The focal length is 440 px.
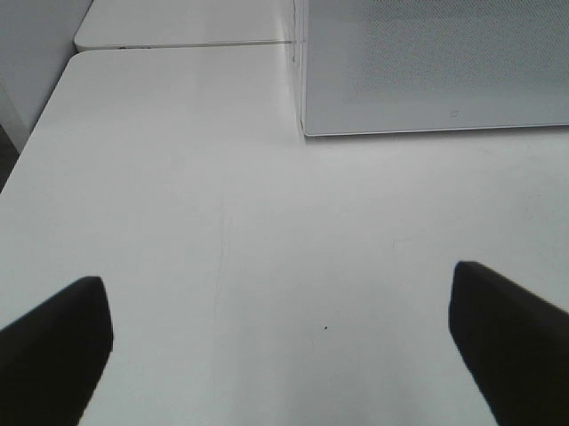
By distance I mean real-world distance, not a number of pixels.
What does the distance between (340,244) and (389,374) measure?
12.8cm

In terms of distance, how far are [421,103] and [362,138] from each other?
8.0 cm

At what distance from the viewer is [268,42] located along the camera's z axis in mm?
696

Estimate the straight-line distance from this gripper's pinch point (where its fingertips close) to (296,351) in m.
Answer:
0.263

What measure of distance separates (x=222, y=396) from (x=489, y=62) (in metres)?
0.410

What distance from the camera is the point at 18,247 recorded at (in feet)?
1.448

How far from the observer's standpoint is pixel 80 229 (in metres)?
0.455

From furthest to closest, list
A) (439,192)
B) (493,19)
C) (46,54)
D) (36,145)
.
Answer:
(46,54) → (36,145) → (439,192) → (493,19)

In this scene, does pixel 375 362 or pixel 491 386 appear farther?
pixel 375 362

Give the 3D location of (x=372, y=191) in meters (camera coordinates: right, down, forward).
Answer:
(0.098, -0.003, 0.479)

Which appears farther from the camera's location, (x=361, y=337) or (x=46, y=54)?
(x=46, y=54)

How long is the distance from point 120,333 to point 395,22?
37.8 centimetres

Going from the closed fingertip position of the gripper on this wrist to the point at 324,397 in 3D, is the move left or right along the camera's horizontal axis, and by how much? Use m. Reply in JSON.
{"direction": "right", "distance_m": 0.032}

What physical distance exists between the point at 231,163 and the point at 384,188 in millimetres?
178

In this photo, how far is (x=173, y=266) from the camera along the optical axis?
42.2 cm

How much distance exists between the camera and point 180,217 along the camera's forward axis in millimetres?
463

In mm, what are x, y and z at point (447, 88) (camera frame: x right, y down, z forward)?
(180, -115, 483)

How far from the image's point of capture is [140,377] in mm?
353

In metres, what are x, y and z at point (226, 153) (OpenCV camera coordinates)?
(-0.068, -0.048, 0.527)

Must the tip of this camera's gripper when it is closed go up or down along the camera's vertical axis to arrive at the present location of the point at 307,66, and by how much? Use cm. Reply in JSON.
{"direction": "up", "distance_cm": 16.4}

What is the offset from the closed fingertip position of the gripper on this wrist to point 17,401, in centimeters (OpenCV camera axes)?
(-4.8, 0.6, -4.0)

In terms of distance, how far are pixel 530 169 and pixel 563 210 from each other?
0.062 metres

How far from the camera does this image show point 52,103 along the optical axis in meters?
0.602

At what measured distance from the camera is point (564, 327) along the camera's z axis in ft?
0.276

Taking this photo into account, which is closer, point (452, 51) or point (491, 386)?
point (491, 386)

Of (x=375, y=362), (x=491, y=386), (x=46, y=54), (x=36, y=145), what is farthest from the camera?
(x=46, y=54)

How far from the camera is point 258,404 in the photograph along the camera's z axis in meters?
0.338
